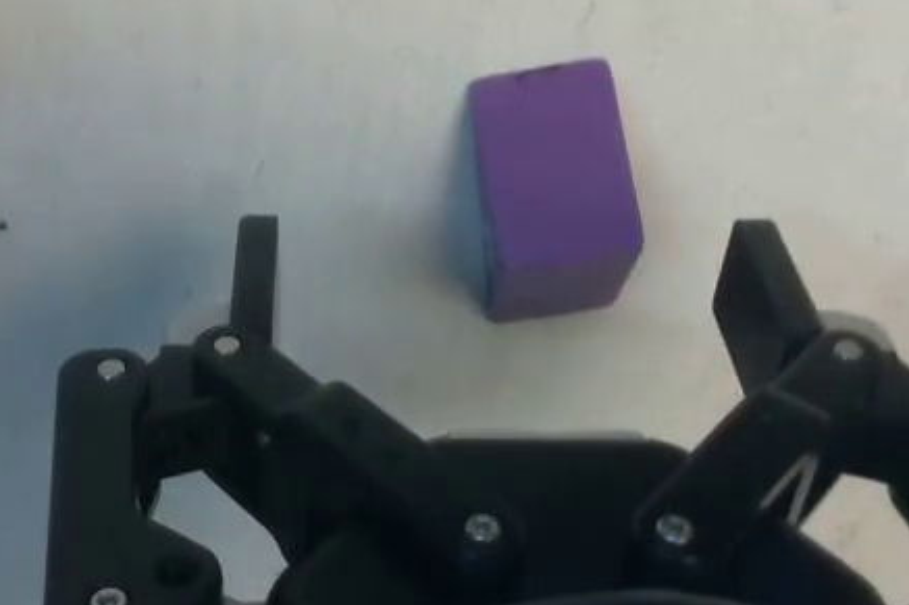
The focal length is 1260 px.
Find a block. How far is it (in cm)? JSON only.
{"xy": [550, 186], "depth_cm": 25.2}
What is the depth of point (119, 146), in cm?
26.6
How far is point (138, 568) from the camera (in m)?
0.147
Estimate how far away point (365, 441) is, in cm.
15.0
